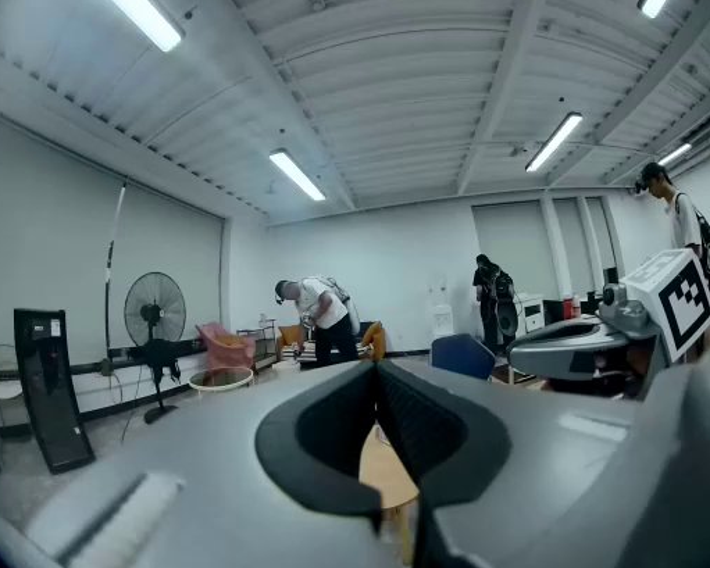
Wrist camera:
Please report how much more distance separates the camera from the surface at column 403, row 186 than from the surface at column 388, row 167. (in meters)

0.62 m

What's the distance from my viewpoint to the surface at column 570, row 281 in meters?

2.89 m

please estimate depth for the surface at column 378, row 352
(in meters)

3.15 m

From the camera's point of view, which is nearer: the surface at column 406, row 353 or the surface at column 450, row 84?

the surface at column 450, row 84

